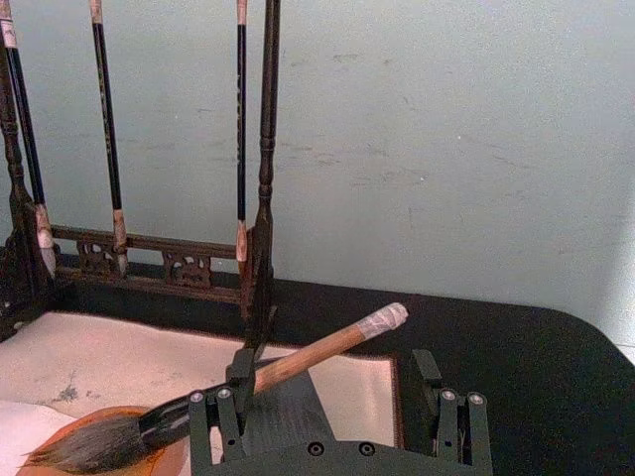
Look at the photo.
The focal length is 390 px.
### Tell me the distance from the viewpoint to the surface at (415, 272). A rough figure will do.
52cm.

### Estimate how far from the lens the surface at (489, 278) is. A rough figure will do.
51cm.

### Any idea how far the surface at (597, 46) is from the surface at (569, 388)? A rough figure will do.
35cm.

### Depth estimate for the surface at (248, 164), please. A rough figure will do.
51cm.

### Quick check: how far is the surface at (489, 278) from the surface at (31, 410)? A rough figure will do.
50cm.

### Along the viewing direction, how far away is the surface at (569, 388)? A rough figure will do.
36cm.

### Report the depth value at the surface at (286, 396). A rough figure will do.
27cm.

